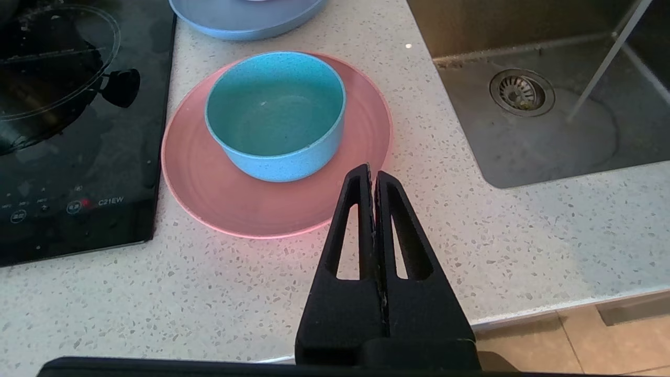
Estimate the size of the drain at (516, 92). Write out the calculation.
Actual size ≈ 10.3 cm
Opposite edges: (490, 92), (554, 92)
Apparent size = 554 - 490 = 64 px
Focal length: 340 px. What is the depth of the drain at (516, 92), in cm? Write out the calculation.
Distance from the camera = focal length × actual size / apparent size = 340 × 10.3 / 64 = 54.7 cm
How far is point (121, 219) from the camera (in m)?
0.242
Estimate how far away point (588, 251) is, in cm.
23.3
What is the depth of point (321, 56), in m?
0.287
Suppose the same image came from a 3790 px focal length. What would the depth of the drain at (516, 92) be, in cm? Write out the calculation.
Distance from the camera = focal length × actual size / apparent size = 3790 × 10.3 / 64 = 610.0 cm
